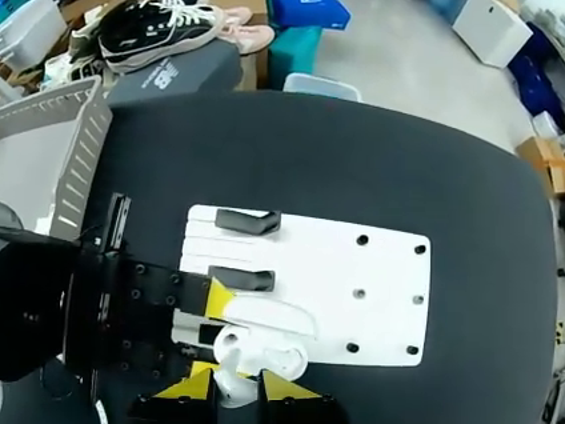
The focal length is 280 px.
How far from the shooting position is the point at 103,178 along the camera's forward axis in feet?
1.08

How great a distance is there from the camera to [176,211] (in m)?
0.32

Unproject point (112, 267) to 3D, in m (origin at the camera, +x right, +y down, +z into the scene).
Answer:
(-0.088, 0.026, 0.125)

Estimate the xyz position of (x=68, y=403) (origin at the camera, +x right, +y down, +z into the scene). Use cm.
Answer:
(-27.7, 24.2, 22.3)

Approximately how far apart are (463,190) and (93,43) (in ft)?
2.70

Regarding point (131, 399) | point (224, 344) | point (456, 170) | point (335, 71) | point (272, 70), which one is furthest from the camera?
point (335, 71)

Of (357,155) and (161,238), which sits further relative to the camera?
(357,155)

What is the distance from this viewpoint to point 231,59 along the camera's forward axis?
0.60m

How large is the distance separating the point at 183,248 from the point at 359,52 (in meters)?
1.72

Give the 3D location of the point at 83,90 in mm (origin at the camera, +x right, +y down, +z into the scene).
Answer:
(-273, -196, 308)

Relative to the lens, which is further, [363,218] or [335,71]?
[335,71]

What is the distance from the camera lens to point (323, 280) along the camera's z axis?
0.985ft

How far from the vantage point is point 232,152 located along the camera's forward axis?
1.150 ft

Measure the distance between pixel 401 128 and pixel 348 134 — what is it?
94 mm

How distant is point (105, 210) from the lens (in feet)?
1.03

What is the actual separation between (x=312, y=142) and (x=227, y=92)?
0.14 m

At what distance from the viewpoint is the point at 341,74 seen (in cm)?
143.1

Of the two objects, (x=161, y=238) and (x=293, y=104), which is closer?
(x=161, y=238)

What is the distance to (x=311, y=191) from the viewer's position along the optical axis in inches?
13.43

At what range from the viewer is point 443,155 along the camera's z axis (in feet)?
1.26

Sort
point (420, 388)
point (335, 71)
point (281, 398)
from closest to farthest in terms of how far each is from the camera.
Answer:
point (281, 398) < point (420, 388) < point (335, 71)

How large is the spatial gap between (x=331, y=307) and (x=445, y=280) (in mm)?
170

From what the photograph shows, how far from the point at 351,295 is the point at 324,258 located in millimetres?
52
